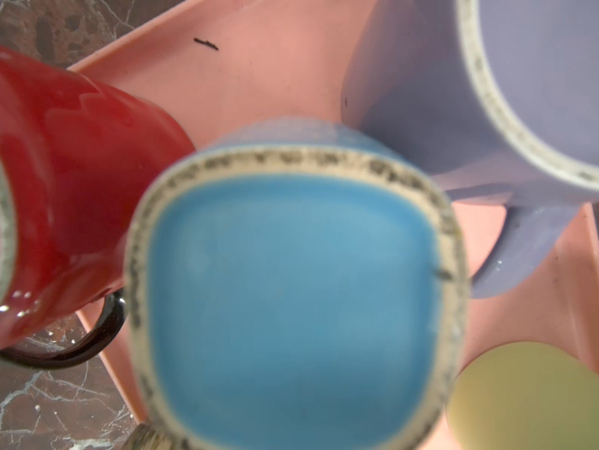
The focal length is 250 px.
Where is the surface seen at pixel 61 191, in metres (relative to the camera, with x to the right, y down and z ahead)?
(-0.058, -0.008, 0.059)

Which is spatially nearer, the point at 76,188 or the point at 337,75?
the point at 76,188

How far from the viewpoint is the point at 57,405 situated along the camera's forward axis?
170 millimetres

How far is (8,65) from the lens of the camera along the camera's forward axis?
0.058 metres

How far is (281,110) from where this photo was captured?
0.131 meters

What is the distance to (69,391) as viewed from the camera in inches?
6.61

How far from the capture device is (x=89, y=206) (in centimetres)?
6.6

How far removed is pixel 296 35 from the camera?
0.407 feet

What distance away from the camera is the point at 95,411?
0.170m

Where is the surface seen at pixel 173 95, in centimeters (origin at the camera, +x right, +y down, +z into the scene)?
(-6.6, -6.4, 13.0)

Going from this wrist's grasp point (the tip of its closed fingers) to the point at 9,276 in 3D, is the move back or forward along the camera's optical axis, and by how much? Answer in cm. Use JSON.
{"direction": "back", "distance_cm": 3.8}

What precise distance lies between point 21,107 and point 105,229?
0.032m

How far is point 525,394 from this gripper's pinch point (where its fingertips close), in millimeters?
122

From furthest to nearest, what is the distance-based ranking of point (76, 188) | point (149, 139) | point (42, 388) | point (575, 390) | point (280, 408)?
point (42, 388), point (575, 390), point (149, 139), point (76, 188), point (280, 408)

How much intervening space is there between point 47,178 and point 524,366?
0.690ft

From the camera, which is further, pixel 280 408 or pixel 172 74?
pixel 172 74

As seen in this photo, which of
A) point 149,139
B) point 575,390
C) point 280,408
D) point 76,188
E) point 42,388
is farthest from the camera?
point 42,388

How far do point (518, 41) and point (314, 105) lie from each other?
9.3 cm

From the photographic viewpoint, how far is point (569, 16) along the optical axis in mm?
47

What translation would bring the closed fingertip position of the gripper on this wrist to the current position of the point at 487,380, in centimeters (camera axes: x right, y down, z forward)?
(10.7, 2.8, 4.7)

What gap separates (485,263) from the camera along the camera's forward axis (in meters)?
0.079

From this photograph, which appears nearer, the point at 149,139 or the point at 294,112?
the point at 149,139

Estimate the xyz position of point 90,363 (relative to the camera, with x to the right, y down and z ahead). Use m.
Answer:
(-0.141, 0.087, 0.164)

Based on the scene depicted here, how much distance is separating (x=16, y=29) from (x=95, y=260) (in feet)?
0.495

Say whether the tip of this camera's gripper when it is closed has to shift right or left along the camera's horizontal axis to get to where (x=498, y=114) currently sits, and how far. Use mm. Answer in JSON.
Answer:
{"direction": "right", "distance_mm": 42}

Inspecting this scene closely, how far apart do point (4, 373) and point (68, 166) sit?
0.212 meters

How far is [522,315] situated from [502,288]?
97mm
